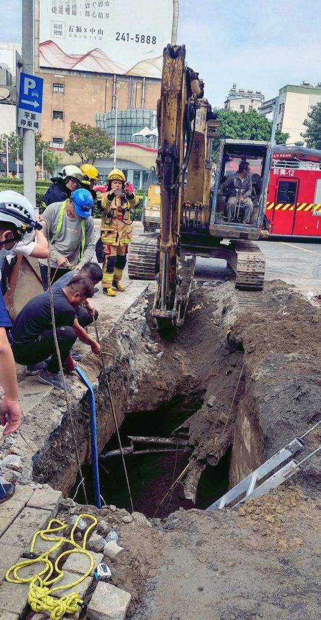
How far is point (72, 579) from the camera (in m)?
2.500
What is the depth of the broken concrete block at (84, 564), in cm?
265.4
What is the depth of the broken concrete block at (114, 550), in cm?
284.4
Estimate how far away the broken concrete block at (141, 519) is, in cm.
337.7
